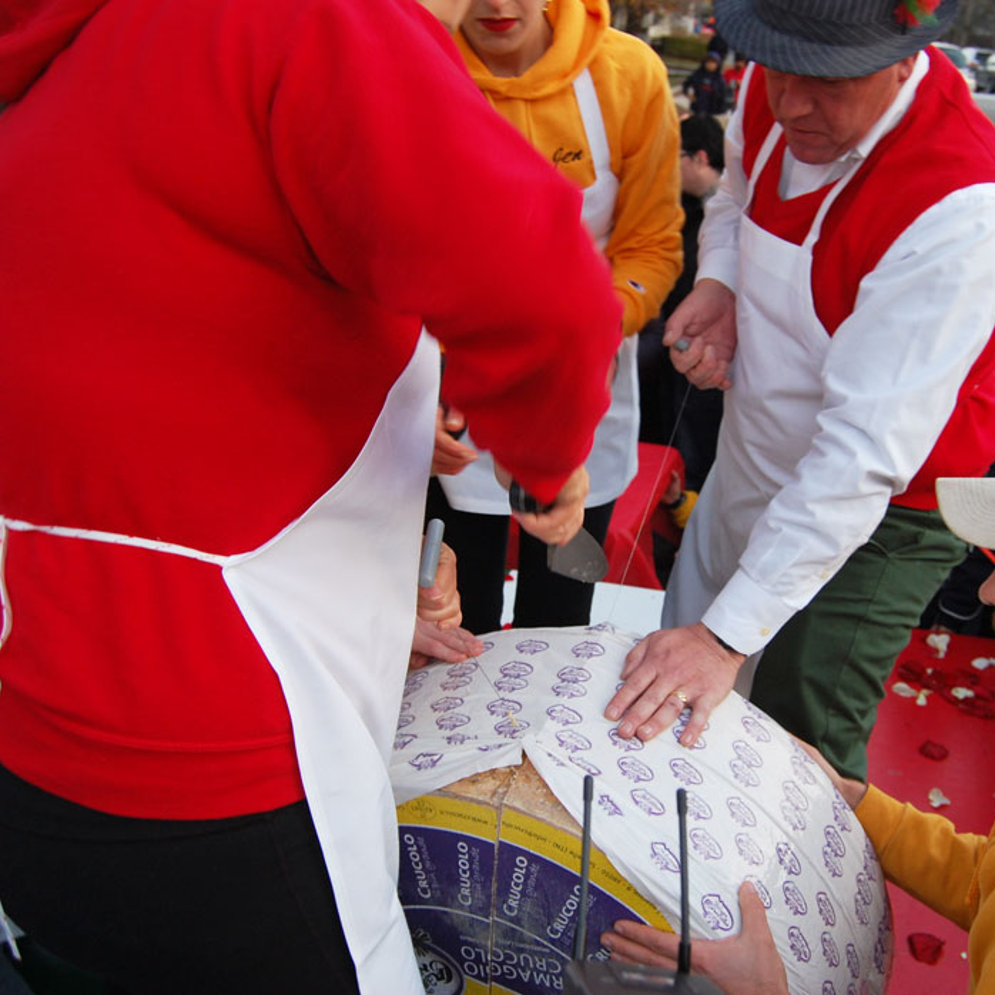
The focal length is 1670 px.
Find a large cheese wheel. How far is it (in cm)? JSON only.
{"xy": [530, 811], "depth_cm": 137.3}
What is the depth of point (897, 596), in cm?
180.0
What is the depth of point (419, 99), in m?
1.029
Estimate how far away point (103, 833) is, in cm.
114.9
